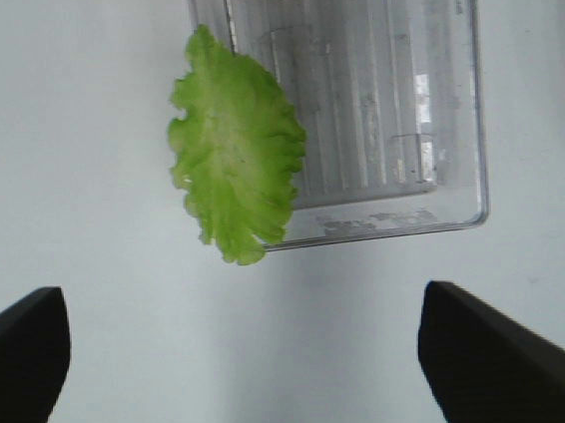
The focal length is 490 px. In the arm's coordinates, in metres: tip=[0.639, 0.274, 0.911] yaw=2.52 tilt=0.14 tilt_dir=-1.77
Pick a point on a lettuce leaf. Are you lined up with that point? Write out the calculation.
Lettuce leaf: pixel (238, 162)
Where the gripper would land: (254, 182)
Gap right in the picture ≈ -0.009 m
Gap up in the picture ≈ 0.012 m
Picture right, in the arm's axes = (cos(yaw), sin(yaw)) = (cos(2.52), sin(2.52)) = (-0.813, 0.582)
Picture up, in the arm's axes = (-sin(yaw), cos(yaw)) = (-0.582, -0.813)
Move = gap right × picture right + gap up × picture up = -0.009 × (-0.813, 0.582) + 0.012 × (-0.582, -0.813) = (0.000, -0.015) m
Target = tip + move = (0.639, 0.274) + (0.000, -0.015) = (0.639, 0.259) m
Length of the move = √(0.000² + (-0.015)²) = 0.015 m
Lined up (within 0.02 m)? 0.015 < 0.02, so yes
